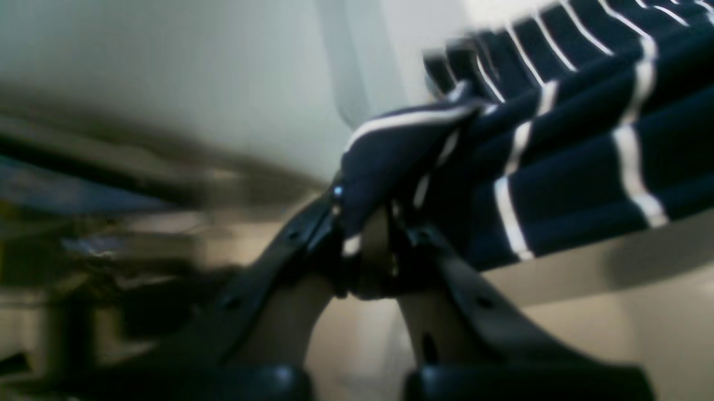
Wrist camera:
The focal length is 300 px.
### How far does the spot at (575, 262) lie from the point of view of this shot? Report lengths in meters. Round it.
0.28

